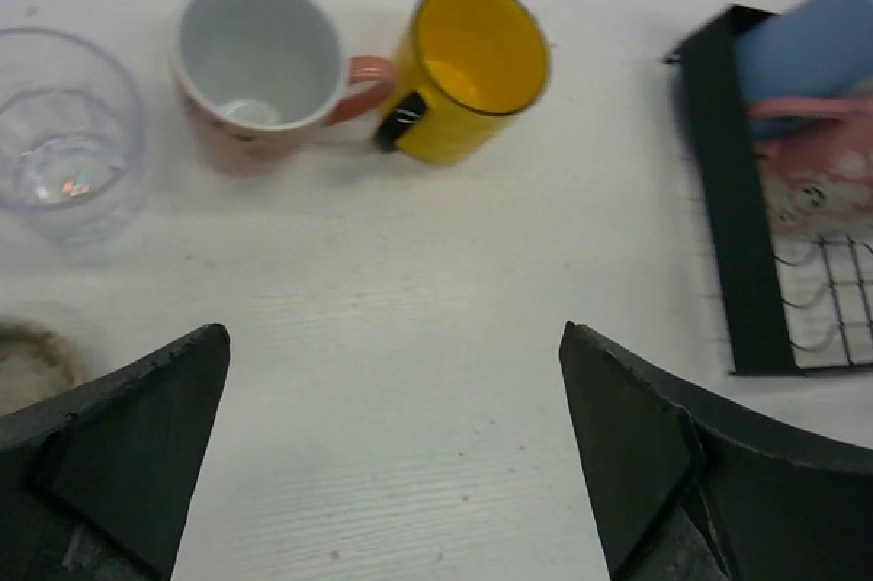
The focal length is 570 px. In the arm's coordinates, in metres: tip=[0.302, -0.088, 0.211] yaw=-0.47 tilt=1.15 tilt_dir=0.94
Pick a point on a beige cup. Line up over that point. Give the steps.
Beige cup: at (5, 371)
Going straight down, the gripper lands at: (288, 397)
Gap right in the image ≈ -0.144 m
Gap up in the image ≈ 0.010 m
Image right, in the arm's axes = (cos(yaw), sin(yaw)) = (cos(-0.47), sin(-0.47)) = (0.892, -0.453)
Image up, in the arm's axes = (-sin(yaw), cos(yaw)) = (0.453, 0.892)
Move = gap right · image right + gap up · image up = -0.144 · (0.892, -0.453) + 0.010 · (0.453, 0.892) = (-0.124, 0.074) m
New position = tip + move = (0.302, -0.088) + (-0.124, 0.074) = (0.178, -0.014) m
Length of the move = √((-0.124)² + 0.074²) = 0.144 m
Lined up to begin with (within 0.02 m)? 0.144 ≥ 0.02, so no
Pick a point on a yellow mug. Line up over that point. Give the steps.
Yellow mug: at (472, 66)
Going straight down, the gripper lands at: (288, 397)
Gap right in the image ≈ 0.105 m
Gap up in the image ≈ 0.221 m
Image right, in the arm's axes = (cos(yaw), sin(yaw)) = (cos(-0.47), sin(-0.47)) = (0.892, -0.453)
Image up, in the arm's axes = (-sin(yaw), cos(yaw)) = (0.453, 0.892)
Move = gap right · image right + gap up · image up = 0.105 · (0.892, -0.453) + 0.221 · (0.453, 0.892) = (0.194, 0.150) m
New position = tip + move = (0.302, -0.088) + (0.194, 0.150) = (0.496, 0.062) m
Length of the move = √(0.194² + 0.150²) = 0.245 m
Lined up to begin with (within 0.02 m)? 0.245 ≥ 0.02, so no
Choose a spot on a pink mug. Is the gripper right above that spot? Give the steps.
Pink mug: at (259, 73)
Going straight down, the gripper lands at: (288, 397)
Gap right in the image ≈ -0.035 m
Gap up in the image ≈ 0.168 m
Image right, in the arm's axes = (cos(yaw), sin(yaw)) = (cos(-0.47), sin(-0.47)) = (0.892, -0.453)
Image up, in the arm's axes = (-sin(yaw), cos(yaw)) = (0.453, 0.892)
Move = gap right · image right + gap up · image up = -0.035 · (0.892, -0.453) + 0.168 · (0.453, 0.892) = (0.045, 0.166) m
New position = tip + move = (0.302, -0.088) + (0.045, 0.166) = (0.347, 0.078) m
Length of the move = √(0.045² + 0.166²) = 0.172 m
Lined up (within 0.02 m)? 0.172 ≥ 0.02, so no
